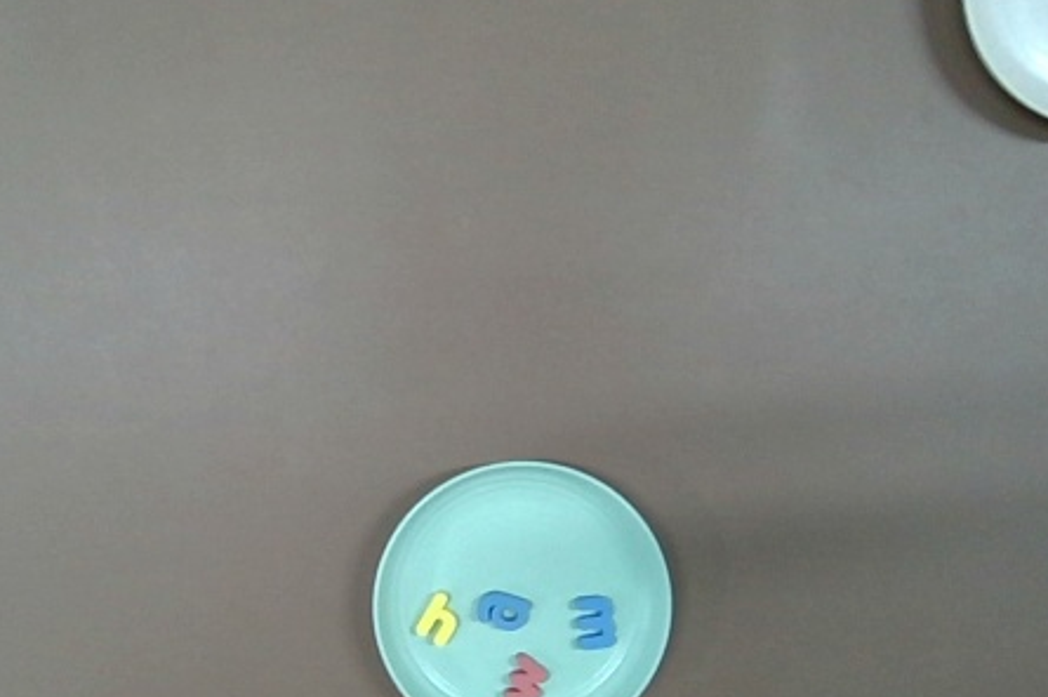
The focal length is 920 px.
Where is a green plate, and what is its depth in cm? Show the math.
Pixel: (467, 538)
Edge pixels: (373, 607), (672, 607)
Apparent span = 672 - 373 = 299 px
Real span ≈ 20.0 cm
Distance from the camera = focal length · real span / apparent span = 920 · 20.0 / 299 = 61.5 cm
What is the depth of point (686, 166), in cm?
60.9
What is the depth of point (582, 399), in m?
0.62
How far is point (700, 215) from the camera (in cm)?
61.1
